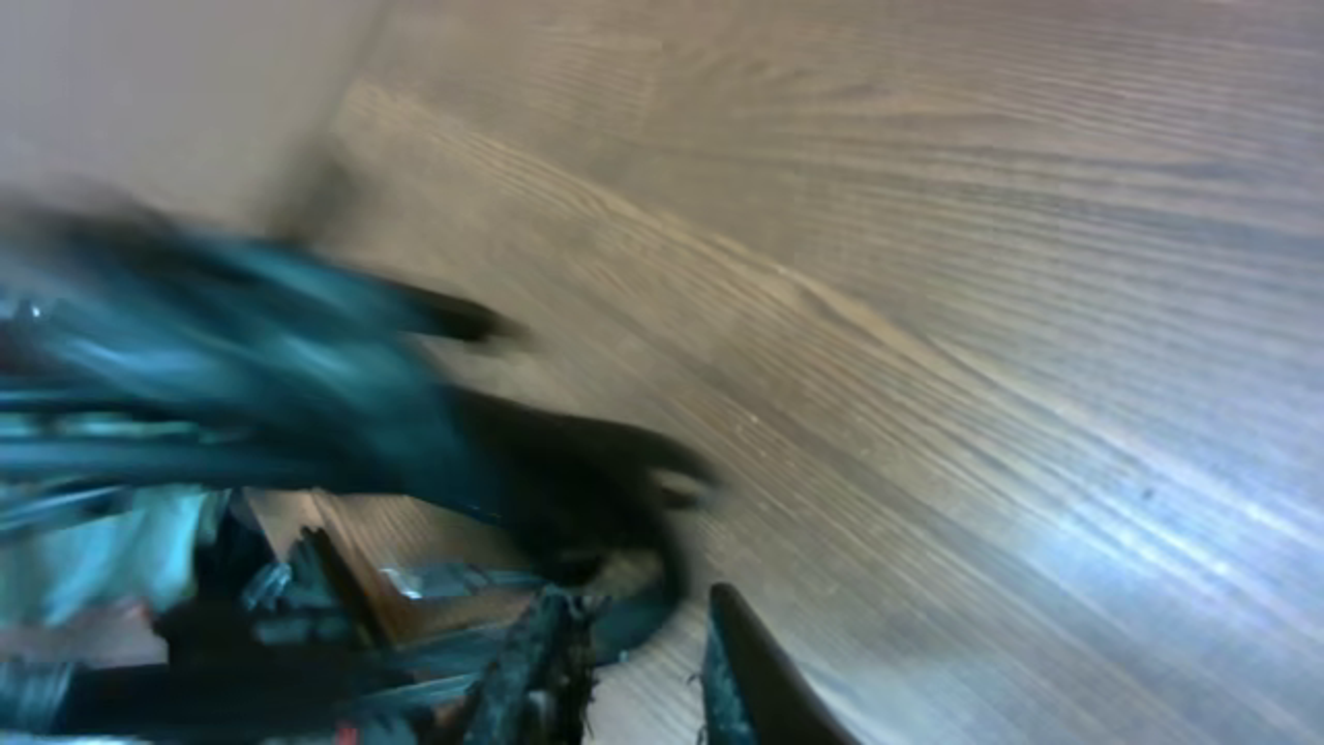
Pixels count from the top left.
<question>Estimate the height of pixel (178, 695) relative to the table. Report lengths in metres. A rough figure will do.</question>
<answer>Measured up from the table, pixel (178, 695) is at 0.16 m.</answer>
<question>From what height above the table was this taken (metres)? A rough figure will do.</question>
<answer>The camera is 0.34 m above the table.</answer>
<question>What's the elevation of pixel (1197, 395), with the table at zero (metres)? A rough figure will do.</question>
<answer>Measured up from the table, pixel (1197, 395) is at 0.00 m.</answer>
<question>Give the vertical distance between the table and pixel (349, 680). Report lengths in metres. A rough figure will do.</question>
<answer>Measured up from the table, pixel (349, 680) is at 0.05 m.</answer>
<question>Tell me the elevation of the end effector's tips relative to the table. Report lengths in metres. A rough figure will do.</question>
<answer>To bring its tips level with the table, the hand must descend 0.25 m.</answer>
